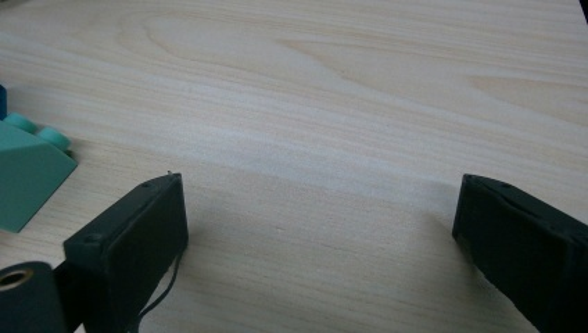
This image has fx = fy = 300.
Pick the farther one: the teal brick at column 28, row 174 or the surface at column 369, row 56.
The surface at column 369, row 56.
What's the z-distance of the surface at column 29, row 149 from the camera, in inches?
Approx. 3.7 inches.
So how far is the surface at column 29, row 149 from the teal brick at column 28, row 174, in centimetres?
Approx. 0.8 centimetres.
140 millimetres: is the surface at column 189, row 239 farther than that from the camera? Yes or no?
No.
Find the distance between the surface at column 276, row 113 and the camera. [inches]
Approx. 4.8 inches.
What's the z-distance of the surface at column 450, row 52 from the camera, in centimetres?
Approx. 14.0 centimetres.
